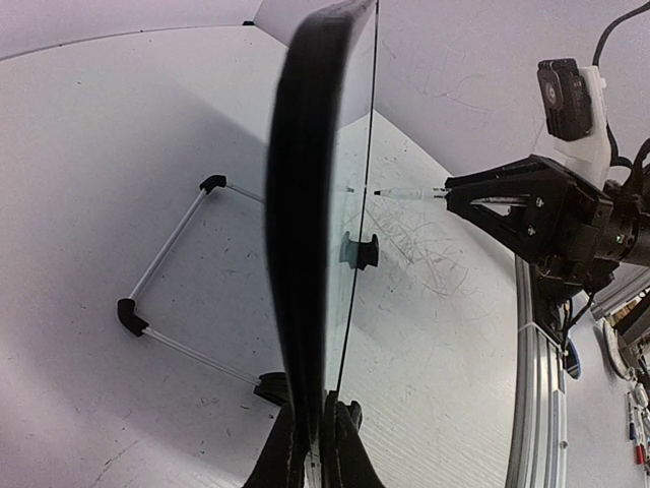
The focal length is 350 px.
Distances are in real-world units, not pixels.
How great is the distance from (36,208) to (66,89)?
0.552 feet

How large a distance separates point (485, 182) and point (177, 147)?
272 mm

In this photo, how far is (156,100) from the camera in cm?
33.7

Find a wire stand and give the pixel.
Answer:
[130,317]

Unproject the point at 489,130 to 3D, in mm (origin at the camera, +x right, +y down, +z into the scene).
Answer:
(338, -210, 598)

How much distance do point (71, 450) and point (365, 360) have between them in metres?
0.221

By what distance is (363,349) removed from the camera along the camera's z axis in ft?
0.901

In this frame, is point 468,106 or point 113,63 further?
point 468,106

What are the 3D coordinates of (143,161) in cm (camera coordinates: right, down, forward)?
(-15.3, -6.8, 27.5)

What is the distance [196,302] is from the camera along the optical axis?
226mm

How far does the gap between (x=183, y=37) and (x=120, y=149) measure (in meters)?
0.321

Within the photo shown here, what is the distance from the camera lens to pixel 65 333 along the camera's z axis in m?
0.163

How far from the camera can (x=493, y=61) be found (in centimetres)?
53.6

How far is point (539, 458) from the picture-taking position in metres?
0.269

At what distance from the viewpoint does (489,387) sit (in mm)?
320

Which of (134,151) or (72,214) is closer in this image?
(72,214)

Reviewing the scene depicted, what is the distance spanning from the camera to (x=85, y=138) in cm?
25.4

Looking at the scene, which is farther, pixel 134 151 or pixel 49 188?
pixel 134 151
